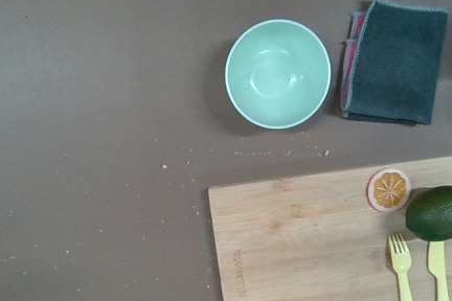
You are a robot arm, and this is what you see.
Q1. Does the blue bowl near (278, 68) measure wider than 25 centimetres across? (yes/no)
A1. No.

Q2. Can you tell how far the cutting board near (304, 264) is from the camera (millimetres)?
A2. 542 millimetres.

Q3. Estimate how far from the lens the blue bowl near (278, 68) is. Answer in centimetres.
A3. 49.3 centimetres.

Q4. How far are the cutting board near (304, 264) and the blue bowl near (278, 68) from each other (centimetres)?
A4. 25.7 centimetres.

